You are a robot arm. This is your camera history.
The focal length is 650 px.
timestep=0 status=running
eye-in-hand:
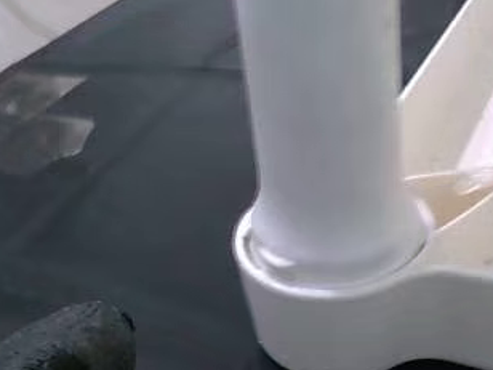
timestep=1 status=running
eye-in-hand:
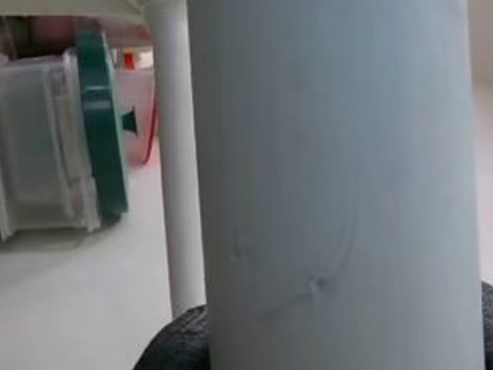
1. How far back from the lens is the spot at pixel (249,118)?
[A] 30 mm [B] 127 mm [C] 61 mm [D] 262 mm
C
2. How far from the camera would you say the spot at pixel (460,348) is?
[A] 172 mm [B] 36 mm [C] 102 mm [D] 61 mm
D
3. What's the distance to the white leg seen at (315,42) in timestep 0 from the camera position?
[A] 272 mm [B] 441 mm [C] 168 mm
C
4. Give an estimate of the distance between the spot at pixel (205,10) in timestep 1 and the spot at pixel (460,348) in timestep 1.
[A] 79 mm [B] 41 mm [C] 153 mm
B
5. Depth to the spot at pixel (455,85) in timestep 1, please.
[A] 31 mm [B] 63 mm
B
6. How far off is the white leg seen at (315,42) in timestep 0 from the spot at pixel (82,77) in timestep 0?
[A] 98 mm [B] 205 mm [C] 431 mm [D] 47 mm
C
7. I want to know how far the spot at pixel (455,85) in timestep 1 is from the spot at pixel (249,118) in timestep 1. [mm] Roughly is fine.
20 mm
